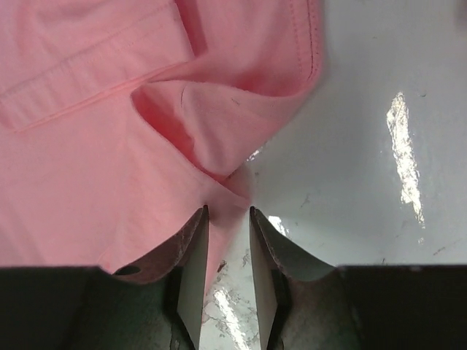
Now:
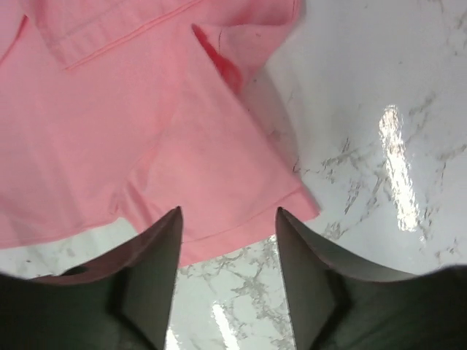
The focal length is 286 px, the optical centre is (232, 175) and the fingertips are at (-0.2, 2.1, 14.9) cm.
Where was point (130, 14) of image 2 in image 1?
[84, 75]
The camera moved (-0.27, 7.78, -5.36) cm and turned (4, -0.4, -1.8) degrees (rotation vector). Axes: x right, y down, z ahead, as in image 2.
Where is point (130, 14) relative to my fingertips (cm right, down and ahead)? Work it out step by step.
Match in image 1: (84, 75)
Lens distortion: small
Without the rotation = (84, 75) rotated by (-4, 0.4, 1.8) degrees = (93, 93)
Shift in y = 93 - 14 = 79 px
Pixels from centre = 93 - 175 = -82 px
Depth = (focal length · move down - pixels from centre · move ahead) / shift = (286 · 7.78 - (-82) · (-5.36)) / 79 = (2225.08 - 439.52) / 79 = 1785.56 / 79 = 22.6 cm
Right of the camera ≈ -8.2 cm
Down from the camera ≈ -12.9 cm
Offset = (right, down, depth) - fingertips = (-8.2, -12.9, 22.6) - (-0.2, 2.1, 14.9) = (-8.0, -15.0, 7.7) cm
Between the fingers? no
